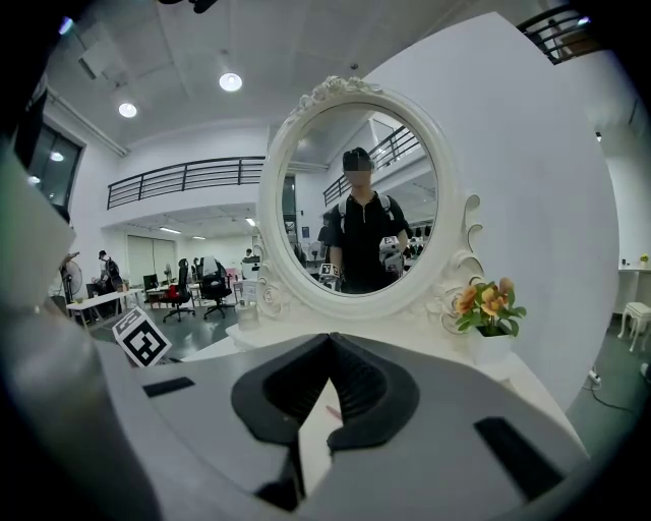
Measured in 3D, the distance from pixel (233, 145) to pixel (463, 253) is 506.6 cm.
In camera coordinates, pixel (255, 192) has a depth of 334.2 cm.
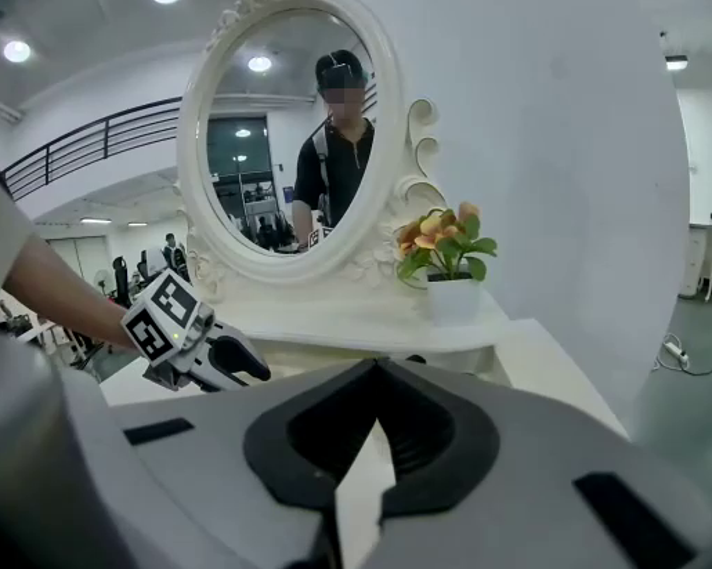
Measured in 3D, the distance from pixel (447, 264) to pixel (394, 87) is 28.3 cm.
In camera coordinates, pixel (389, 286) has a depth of 36.8 cm.
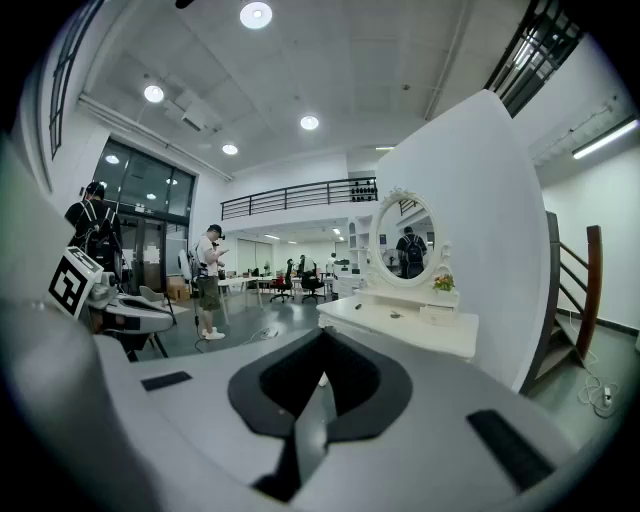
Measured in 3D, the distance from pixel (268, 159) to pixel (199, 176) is 268.5 cm.
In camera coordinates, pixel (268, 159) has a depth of 501.3 cm.
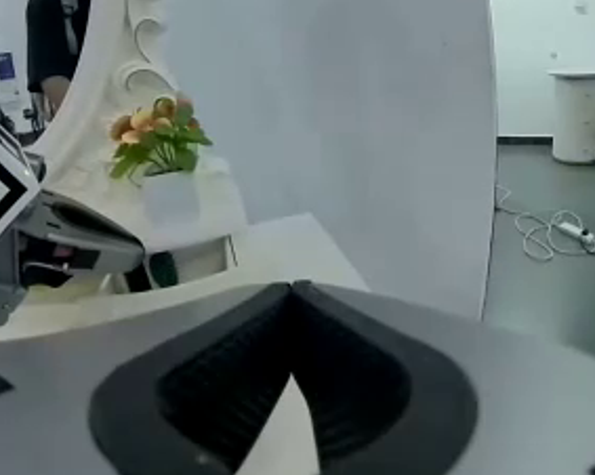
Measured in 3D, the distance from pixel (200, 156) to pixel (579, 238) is 196.9 cm.
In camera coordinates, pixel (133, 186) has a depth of 43.5 cm.
